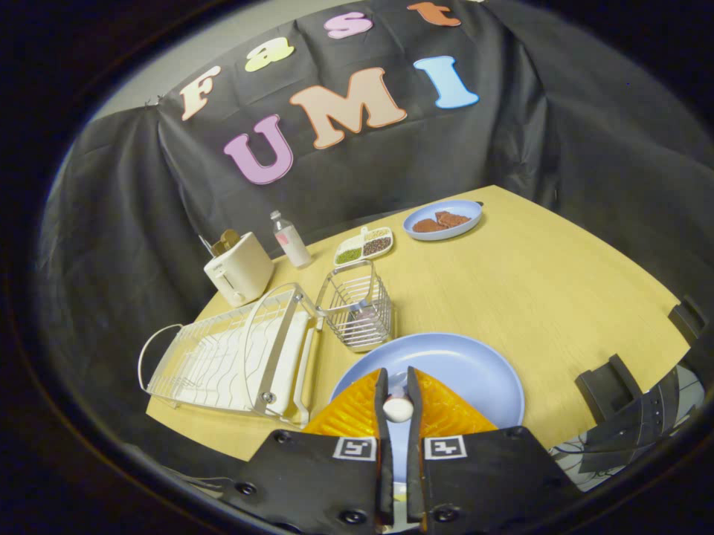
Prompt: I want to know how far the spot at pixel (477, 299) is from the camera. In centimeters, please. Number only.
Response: 34.1

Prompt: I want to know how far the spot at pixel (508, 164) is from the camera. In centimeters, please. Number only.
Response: 72.7

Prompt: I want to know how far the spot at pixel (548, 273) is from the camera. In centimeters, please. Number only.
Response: 30.9

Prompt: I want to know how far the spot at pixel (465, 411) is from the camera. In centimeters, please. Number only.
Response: 8.3

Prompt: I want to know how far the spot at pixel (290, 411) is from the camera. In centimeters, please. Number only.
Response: 29.1

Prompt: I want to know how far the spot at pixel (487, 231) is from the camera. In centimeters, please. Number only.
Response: 48.6

